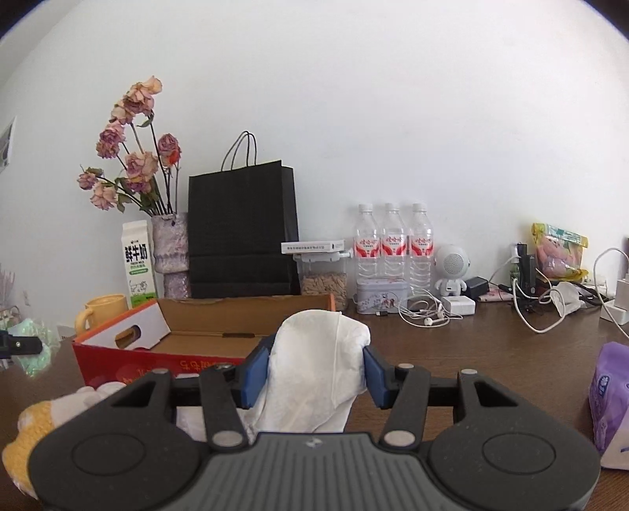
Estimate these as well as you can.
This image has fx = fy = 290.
1. What is the depth value of the spot at column 140, row 338?
around 0.415 metres
2. What is the depth value of the spot at column 293, row 396?
around 0.118 metres
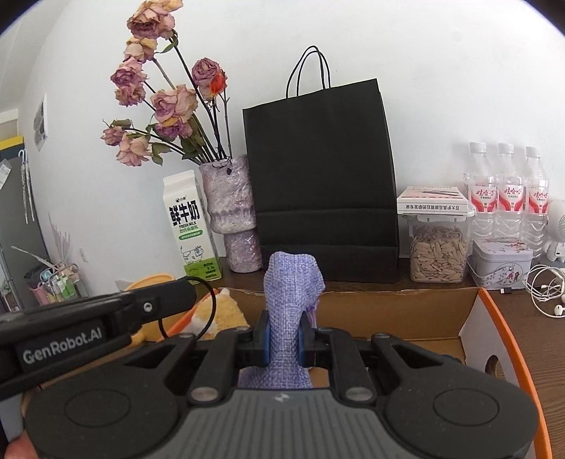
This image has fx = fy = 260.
3. What is the depth value of the spot at column 219, row 239?
around 0.600 metres
4. What is the depth value of the spot at column 281, row 180?
around 0.445 metres
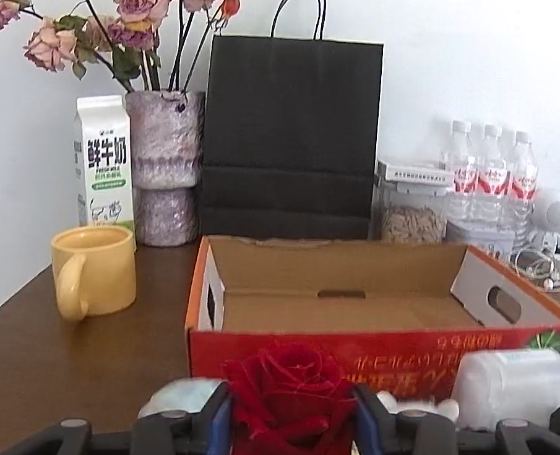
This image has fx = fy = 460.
5. What is the depth value of the spot at column 13, row 379?
around 0.339 metres
6. What is the depth value of the spot at column 119, row 159?
around 0.636 metres
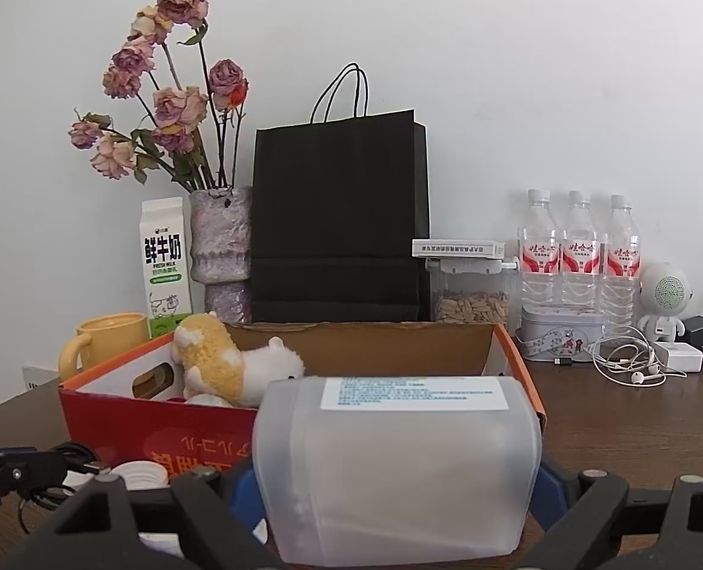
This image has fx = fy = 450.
7. What is the depth value of the spot at column 247, row 194?
around 0.673 metres
8. What is the depth value of the spot at column 36, row 251?
around 1.020 metres
